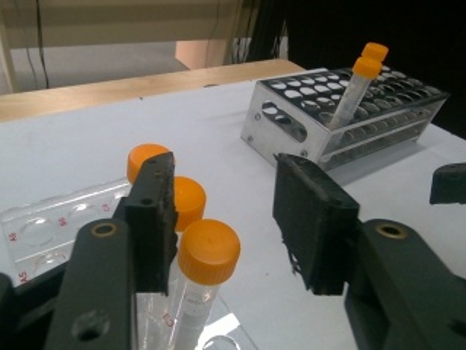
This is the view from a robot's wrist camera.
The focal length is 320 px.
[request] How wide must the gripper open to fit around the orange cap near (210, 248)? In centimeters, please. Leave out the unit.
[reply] 1.9
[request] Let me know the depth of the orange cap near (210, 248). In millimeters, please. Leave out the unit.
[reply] 105
